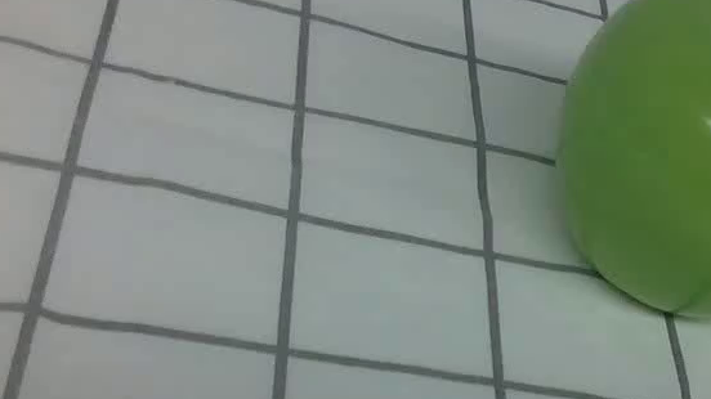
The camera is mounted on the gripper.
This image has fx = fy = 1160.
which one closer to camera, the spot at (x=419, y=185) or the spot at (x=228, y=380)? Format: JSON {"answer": "spot at (x=228, y=380)"}
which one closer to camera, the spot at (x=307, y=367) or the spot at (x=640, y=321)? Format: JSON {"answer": "spot at (x=307, y=367)"}
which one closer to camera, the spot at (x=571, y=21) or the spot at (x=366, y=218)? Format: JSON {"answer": "spot at (x=366, y=218)"}
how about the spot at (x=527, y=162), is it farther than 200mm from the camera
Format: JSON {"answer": true}
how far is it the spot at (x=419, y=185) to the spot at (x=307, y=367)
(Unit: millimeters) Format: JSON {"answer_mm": 67}
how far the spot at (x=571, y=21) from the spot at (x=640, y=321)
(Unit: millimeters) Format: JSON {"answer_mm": 123}
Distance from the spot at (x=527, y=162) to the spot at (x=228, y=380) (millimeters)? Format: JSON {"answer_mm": 111}
